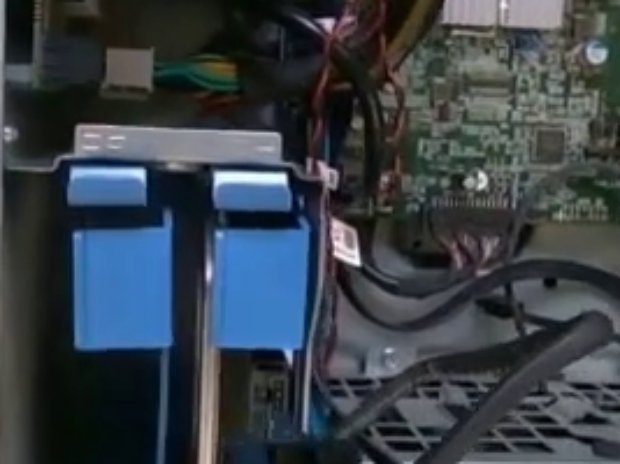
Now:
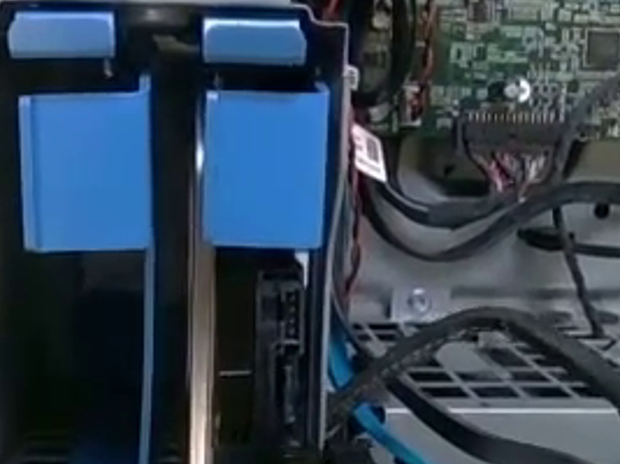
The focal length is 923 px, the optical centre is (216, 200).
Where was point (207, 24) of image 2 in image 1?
[216, 178]
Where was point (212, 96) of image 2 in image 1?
[220, 234]
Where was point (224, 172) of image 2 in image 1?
[228, 293]
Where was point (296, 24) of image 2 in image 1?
[284, 179]
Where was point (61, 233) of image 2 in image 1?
[101, 335]
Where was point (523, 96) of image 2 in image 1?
[481, 185]
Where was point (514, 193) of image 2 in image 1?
[472, 269]
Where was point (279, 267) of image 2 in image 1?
[270, 361]
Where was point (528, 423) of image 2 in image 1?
out of view
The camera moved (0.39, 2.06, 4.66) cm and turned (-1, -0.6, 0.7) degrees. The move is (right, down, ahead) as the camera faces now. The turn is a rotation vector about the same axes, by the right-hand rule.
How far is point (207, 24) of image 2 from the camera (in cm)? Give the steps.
In image 1: (216, 178)
Lens distortion: small
Without the rotation = (216, 178) rotated by (1, 0.6, -0.7) degrees = (225, 162)
Disparity in y = 162 - 24 = 138 px
Pixels from centre = 162 - 200 = -38 px
Depth = (focal length × move down - pixels from centre × move ahead) / disparity = (923 × 2.06 - (-38) × 4.66) / 138 = (1901.38 - (-177.08)) / 138 = 2078.46 / 138 = 15.1 cm
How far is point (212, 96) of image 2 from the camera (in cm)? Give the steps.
In image 1: (220, 234)
Lens distortion: small
Without the rotation = (220, 234) rotated by (1, 0.6, -0.7) degrees = (230, 218)
Disparity in y = 218 - 96 = 122 px
Pixels from centre = 218 - 200 = 18 px
Depth = (focal length × move down - pixels from centre × move ahead) / disparity = (923 × 2.06 - 18 × 4.66) / 122 = (1901.38 - 83.88) / 122 = 1817.5 / 122 = 14.9 cm
